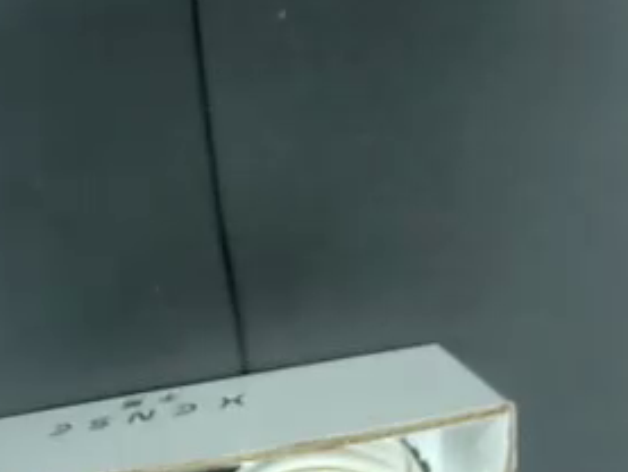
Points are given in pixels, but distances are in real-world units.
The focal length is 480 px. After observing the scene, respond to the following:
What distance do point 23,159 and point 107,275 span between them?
0.320 ft

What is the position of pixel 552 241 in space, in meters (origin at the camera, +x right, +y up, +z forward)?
(0.167, 0.005, 0.312)

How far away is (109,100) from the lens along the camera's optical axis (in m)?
0.273

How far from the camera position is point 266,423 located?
223mm

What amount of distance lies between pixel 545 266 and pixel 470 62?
0.149 m

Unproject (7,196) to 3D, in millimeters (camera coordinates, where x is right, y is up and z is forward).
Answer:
(-194, 38, 267)

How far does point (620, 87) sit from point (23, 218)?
0.436 meters

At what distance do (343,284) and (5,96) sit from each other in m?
0.257

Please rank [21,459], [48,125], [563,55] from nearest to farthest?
[21,459] → [48,125] → [563,55]

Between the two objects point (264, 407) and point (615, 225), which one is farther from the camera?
point (615, 225)

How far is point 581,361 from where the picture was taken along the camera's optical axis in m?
0.321

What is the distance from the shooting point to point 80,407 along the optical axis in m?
0.272

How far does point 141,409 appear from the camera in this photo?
25.8 cm

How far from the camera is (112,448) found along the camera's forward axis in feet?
0.699

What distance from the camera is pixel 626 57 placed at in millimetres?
313

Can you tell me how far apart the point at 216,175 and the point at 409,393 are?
0.545ft

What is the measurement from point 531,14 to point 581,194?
0.449ft

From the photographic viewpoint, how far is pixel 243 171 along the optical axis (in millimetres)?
285

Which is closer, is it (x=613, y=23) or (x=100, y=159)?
(x=100, y=159)

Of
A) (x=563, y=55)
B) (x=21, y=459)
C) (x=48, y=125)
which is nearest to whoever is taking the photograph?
(x=21, y=459)

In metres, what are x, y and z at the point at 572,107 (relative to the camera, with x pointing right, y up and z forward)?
(0.185, 0.106, 0.309)

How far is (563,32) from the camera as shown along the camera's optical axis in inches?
12.03
